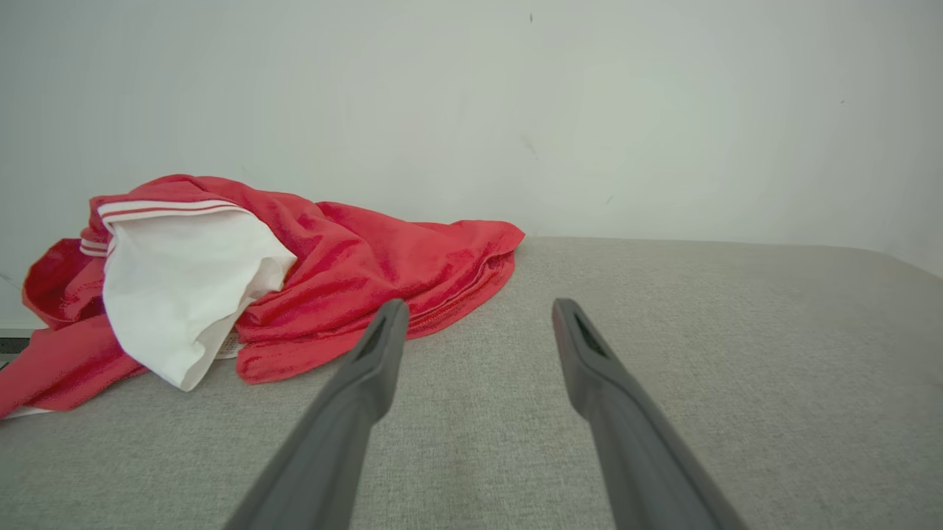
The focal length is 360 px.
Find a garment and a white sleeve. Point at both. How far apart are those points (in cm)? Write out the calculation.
Garment: at (368, 258), depth: about 27.1 cm
White sleeve: at (177, 287), depth: about 22.7 cm
Offset in the image plane: about 11.2 cm
Depth offset = 27.1 - 22.7 = 4.4 cm
Straight-line distance = sqrt(offset in the image plane^2 + depth offset^2) = sqrt(11.2^2 + 4.4^2) = 12.0 cm
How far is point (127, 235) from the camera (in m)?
0.212
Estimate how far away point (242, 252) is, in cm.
24.8
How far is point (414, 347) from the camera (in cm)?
24.6
